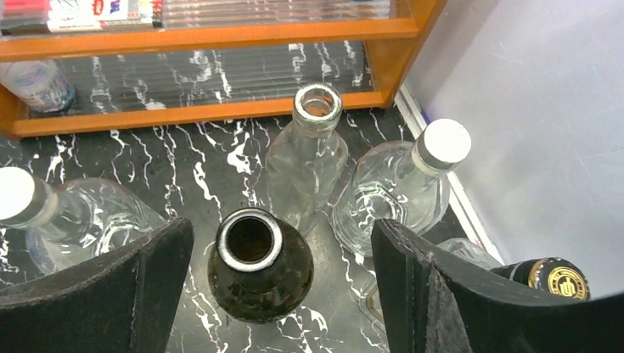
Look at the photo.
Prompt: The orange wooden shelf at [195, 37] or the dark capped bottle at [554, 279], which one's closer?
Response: dark capped bottle

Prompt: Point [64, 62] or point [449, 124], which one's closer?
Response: point [449, 124]

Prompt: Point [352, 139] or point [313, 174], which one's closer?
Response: point [313, 174]

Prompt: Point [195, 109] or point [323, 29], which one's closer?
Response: point [323, 29]

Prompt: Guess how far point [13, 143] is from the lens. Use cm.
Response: 45.5

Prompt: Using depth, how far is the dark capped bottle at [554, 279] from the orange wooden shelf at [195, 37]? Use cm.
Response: 33.7

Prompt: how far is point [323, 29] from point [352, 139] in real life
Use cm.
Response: 17.5

